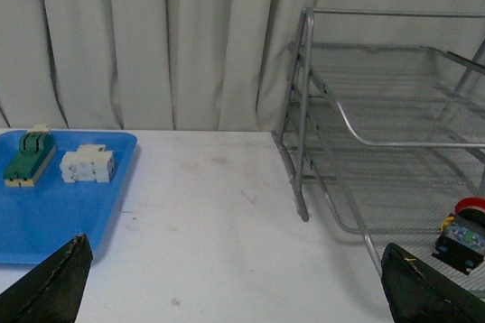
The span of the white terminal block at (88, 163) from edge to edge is 8.4cm.
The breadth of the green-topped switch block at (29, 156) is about 5.5cm.
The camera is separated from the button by 33.1cm.
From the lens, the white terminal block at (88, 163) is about 57.7cm away.
